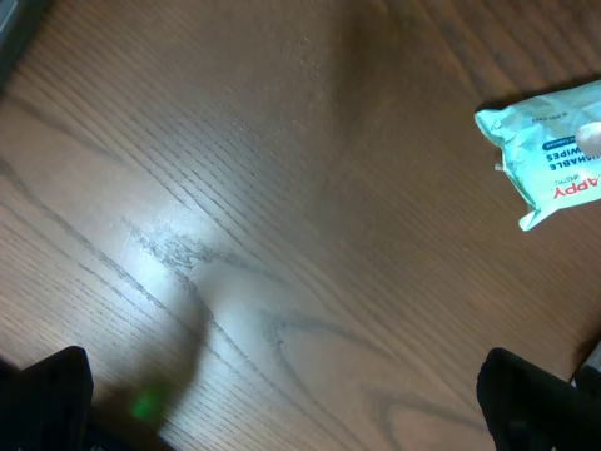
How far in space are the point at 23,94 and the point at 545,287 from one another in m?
0.40

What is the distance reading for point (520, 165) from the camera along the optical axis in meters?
0.25

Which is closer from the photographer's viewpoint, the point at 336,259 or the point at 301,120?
the point at 301,120

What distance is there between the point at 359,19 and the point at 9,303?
0.33 metres

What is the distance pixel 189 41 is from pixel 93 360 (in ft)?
0.83

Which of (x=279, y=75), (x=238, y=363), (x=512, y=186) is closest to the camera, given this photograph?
(x=279, y=75)

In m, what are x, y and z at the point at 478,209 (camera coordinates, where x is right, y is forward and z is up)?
(0.126, 0.292, 0.011)

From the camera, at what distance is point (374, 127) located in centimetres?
27.5

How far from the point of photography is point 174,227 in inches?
11.43

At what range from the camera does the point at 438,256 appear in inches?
11.85

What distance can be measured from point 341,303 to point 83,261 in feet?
0.64

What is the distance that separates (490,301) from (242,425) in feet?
0.73

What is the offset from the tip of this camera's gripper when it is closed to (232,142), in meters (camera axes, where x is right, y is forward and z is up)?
(-0.042, 0.180, 0.091)

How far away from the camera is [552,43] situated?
26.4 cm

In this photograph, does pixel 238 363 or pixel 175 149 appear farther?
pixel 238 363

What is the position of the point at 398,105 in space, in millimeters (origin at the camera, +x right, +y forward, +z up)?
(65, 272, 79)

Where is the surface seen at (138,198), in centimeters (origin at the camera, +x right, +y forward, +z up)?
(-11.5, 28.4, 1.9)

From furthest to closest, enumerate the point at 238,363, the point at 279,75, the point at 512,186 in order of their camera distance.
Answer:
the point at 238,363, the point at 512,186, the point at 279,75

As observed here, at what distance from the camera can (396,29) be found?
0.850 feet

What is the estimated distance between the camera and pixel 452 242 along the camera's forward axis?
0.979 ft

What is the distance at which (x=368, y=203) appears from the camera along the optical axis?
0.949 ft

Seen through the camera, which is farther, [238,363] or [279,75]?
[238,363]

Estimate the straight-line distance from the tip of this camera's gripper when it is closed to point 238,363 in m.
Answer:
0.24

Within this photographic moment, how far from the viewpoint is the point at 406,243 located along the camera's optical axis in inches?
11.72

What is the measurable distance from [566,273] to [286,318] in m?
0.21

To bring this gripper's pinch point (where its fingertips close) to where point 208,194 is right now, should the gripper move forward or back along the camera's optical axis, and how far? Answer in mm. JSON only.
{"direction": "forward", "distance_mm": 190}

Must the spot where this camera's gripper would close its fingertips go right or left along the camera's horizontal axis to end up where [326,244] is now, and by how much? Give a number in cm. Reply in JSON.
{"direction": "right", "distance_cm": 2.3}
